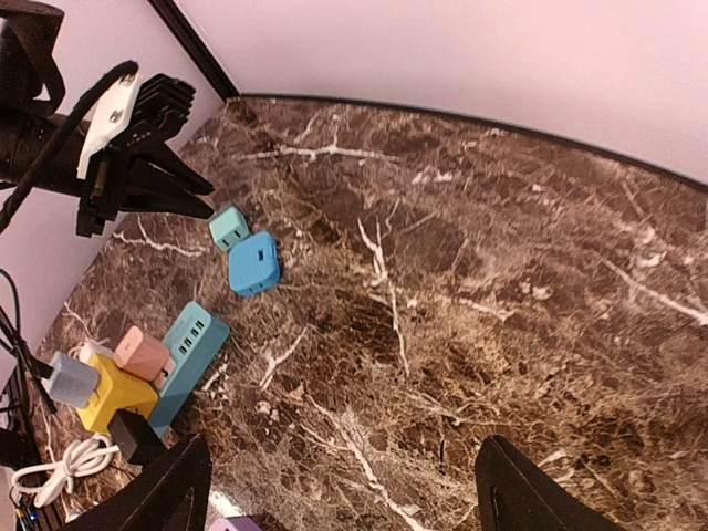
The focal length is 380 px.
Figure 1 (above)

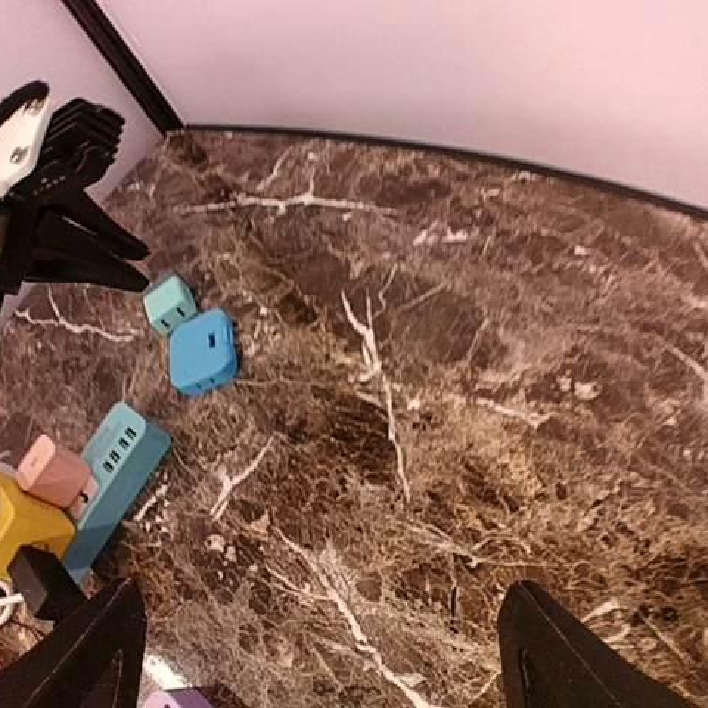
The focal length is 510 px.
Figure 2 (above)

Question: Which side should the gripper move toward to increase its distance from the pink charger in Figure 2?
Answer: right

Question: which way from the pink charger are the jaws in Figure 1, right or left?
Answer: right

